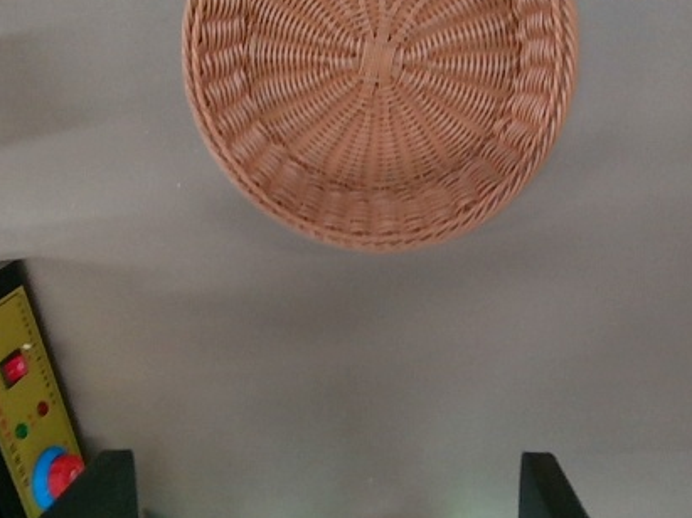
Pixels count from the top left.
range to the basket at (x=381, y=42) (cm):
52
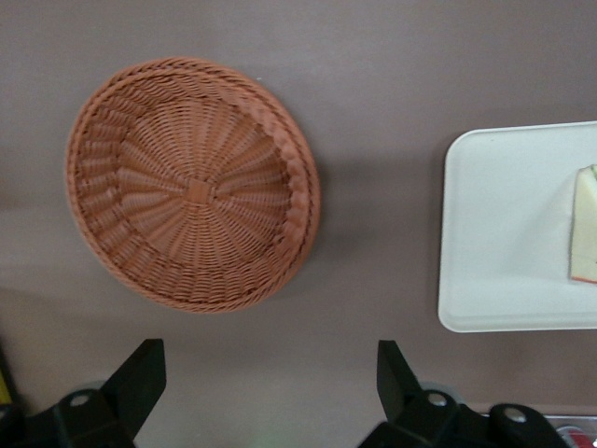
range to the basket at (x=191, y=182) (cm):
44
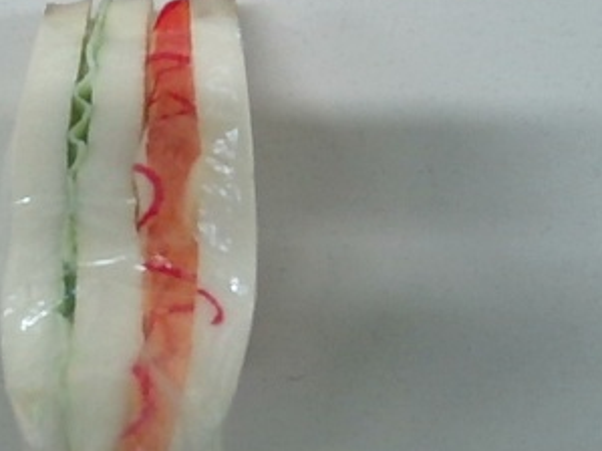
range to point (x=59, y=375) (cm):
12
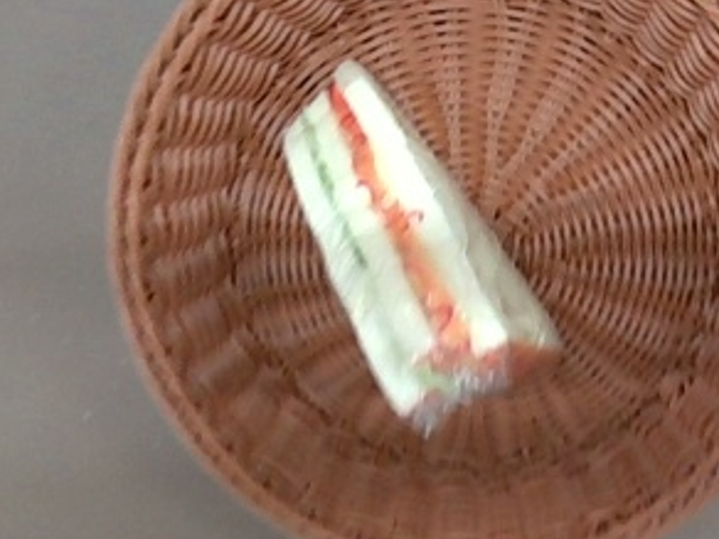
range to the basket at (x=705, y=404) (cm):
40
